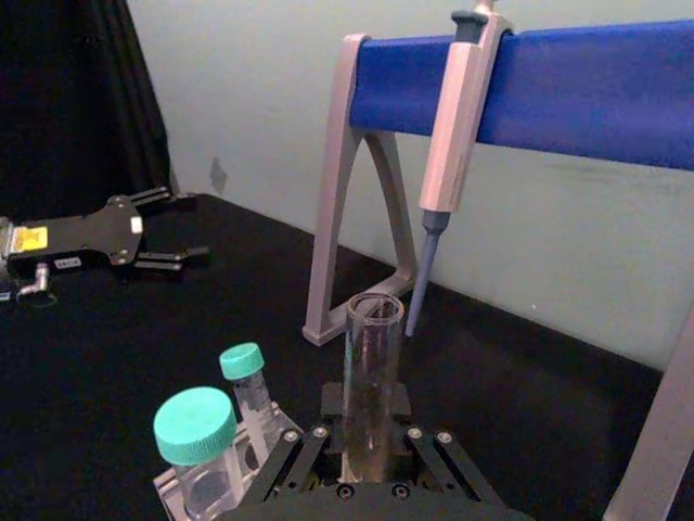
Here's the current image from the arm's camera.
the surface at [43, 75] depth from viewpoint: 0.81 m
the surface at [570, 485] distance to camera: 0.28 m
distance between the surface at [204, 303] and the surface at [322, 41]: 0.35 m
lens-to-surface at [654, 271] distance: 0.35 m
est. distance the surface at [654, 271] to the surface at [43, 75]: 1.02 m
depth at the surface at [628, 377]: 0.36 m
the surface at [403, 453] depth: 0.14 m
